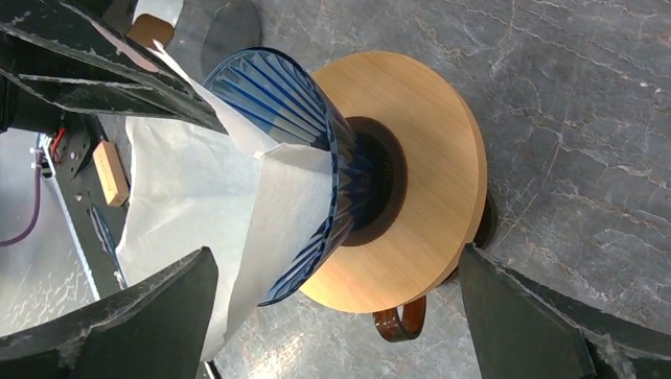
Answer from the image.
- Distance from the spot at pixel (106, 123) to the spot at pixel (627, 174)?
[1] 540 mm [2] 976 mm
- [1]
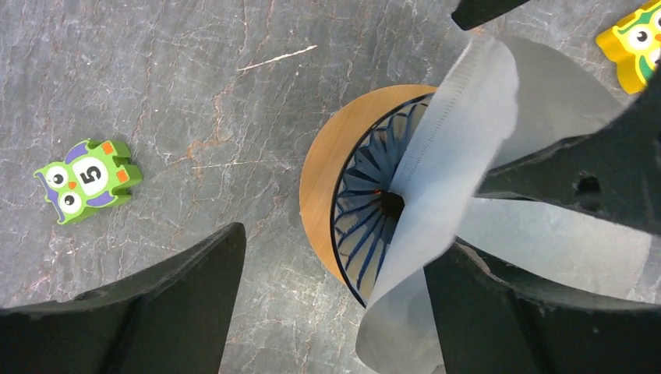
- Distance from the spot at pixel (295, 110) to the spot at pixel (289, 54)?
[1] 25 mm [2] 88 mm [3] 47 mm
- [3]
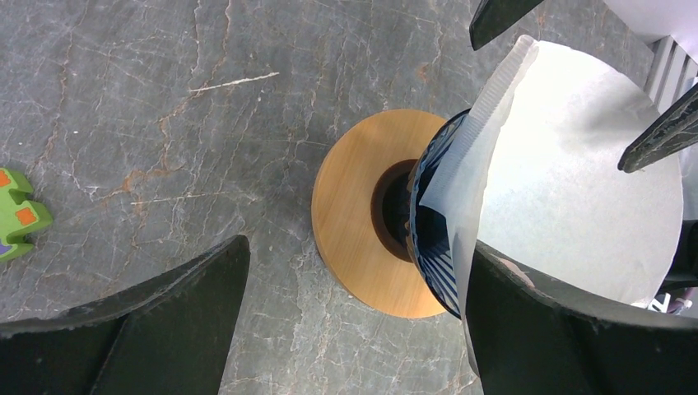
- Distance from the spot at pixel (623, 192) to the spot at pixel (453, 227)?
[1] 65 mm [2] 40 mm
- [1]
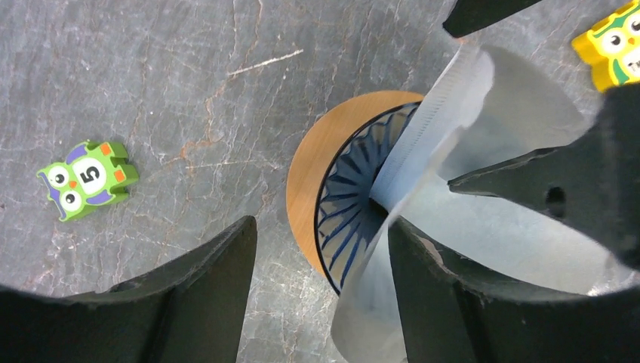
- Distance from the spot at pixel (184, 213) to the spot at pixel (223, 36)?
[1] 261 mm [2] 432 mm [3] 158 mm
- [3]
